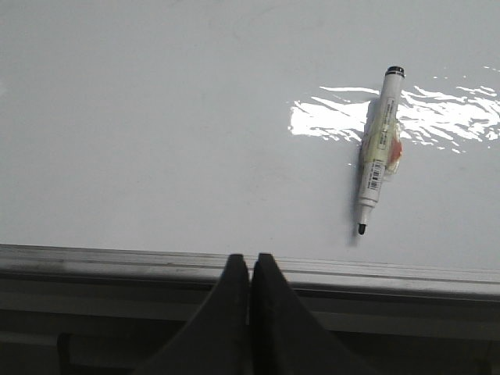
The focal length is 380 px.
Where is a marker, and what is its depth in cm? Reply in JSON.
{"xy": [377, 144], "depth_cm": 29.0}
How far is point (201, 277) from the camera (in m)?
0.280
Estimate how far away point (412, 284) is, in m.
0.279
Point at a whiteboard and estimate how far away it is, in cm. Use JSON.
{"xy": [193, 126], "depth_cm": 32.4}
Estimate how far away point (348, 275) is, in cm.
28.2
